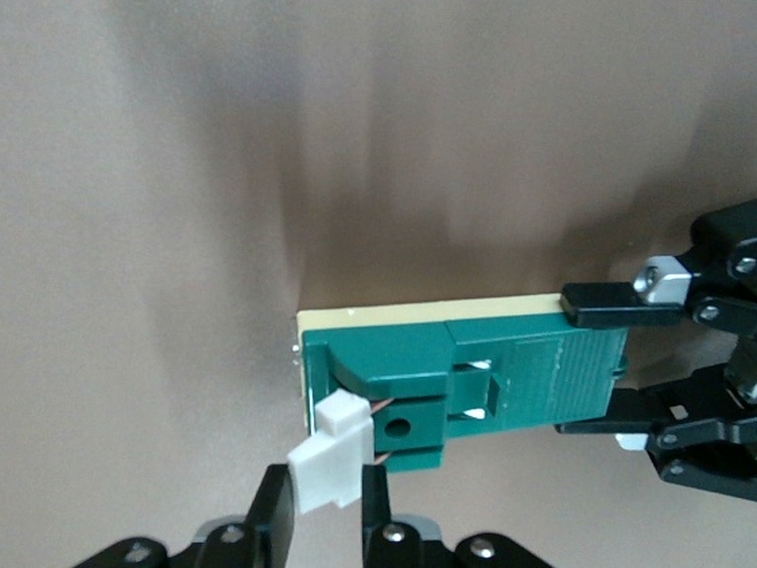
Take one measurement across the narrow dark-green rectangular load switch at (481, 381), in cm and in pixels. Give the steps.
Real size ≈ 12.0 cm
Endpoints: (305, 393), (622, 372)
Apparent size = sqrt((622 - 305)^2 + (393 - 372)^2) = 318 px
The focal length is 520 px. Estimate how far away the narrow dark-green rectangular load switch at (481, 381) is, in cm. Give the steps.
Distance from the camera = focal length * real size / apparent size = 520 * 12.0 / 318 = 19.6 cm
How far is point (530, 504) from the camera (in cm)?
26.0
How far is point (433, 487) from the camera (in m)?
0.24
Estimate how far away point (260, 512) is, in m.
0.13
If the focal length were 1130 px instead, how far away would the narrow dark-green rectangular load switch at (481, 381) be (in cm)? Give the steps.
Distance from the camera = focal length * real size / apparent size = 1130 * 12.0 / 318 = 42.6 cm
